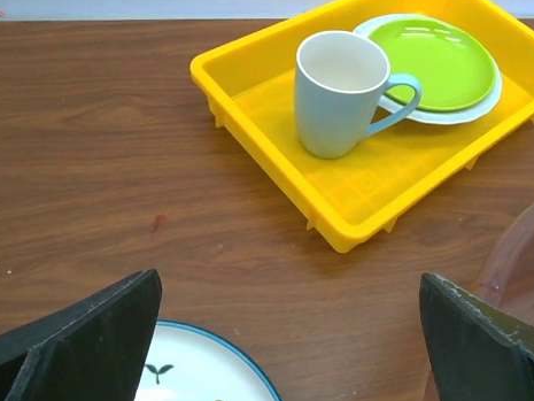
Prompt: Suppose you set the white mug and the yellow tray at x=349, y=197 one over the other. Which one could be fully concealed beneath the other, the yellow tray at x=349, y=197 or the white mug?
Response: the white mug

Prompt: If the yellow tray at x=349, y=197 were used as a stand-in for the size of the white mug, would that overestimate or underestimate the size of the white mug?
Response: overestimate

